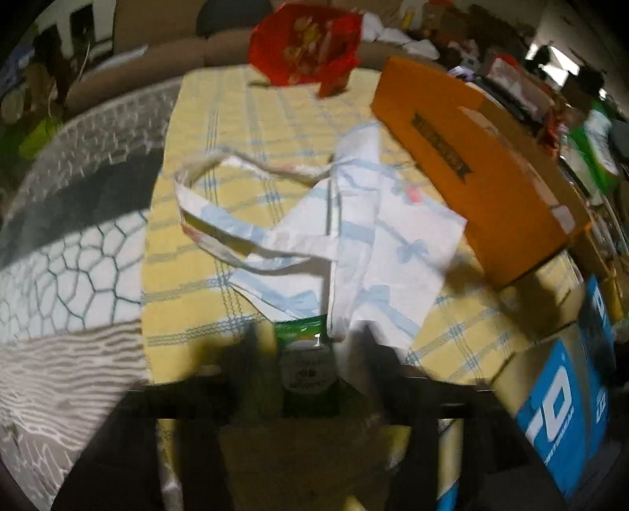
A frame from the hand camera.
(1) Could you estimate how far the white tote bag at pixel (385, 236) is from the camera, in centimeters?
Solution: About 18.0 centimeters.
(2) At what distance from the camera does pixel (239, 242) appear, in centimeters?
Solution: Pixel (239, 242) sits about 15.5 centimeters away.
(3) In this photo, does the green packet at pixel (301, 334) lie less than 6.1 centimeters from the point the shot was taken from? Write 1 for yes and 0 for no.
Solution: 0
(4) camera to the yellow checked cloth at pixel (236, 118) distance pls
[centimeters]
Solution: 24.2 centimeters or so.
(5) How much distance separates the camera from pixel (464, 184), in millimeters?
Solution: It's about 182 millimeters away.
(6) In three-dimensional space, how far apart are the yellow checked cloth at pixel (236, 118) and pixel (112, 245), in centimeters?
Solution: My estimate is 19.7 centimeters.
